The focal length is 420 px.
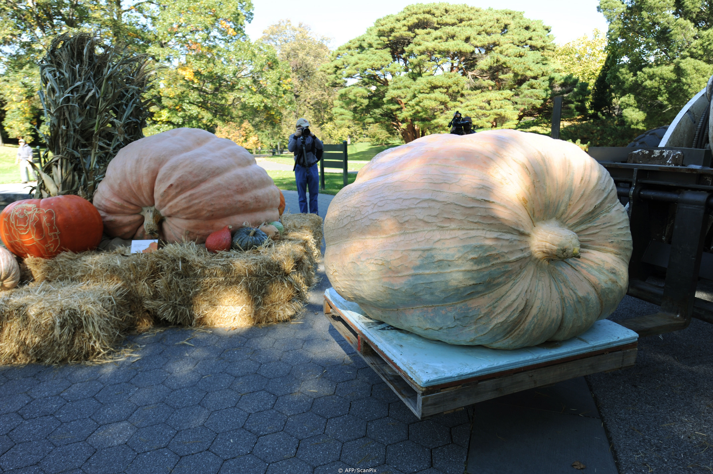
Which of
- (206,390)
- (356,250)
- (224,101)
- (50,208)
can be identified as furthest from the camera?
(224,101)

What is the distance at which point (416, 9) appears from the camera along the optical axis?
24047 mm

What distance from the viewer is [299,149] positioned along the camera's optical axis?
7277mm

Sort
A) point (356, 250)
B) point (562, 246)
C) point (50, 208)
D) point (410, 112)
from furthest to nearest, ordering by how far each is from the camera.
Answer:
point (410, 112), point (50, 208), point (356, 250), point (562, 246)

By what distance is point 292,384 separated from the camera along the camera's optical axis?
2.62 m

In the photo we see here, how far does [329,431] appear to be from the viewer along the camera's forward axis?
2186mm

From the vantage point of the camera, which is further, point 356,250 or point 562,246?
point 356,250

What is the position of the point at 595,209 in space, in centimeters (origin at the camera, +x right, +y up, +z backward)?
(116, 13, -202)

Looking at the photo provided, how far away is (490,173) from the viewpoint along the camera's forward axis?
1.87m

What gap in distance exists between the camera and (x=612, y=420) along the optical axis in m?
2.28

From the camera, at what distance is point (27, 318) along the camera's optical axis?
283 centimetres

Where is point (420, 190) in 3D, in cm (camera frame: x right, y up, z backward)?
(29, 21, -188)

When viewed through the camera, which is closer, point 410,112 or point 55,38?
point 55,38

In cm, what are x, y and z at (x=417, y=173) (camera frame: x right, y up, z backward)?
(28, 30, -196)

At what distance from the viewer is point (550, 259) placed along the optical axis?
1883 millimetres

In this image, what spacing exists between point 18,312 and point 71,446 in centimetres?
129

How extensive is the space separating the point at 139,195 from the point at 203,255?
96cm

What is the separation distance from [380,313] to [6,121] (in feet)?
43.8

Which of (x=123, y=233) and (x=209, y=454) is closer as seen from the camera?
(x=209, y=454)

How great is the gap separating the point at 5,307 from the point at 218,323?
4.65 ft

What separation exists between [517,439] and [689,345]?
1.95 meters

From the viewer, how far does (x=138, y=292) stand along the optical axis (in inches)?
133

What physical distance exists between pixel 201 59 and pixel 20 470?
40.3ft
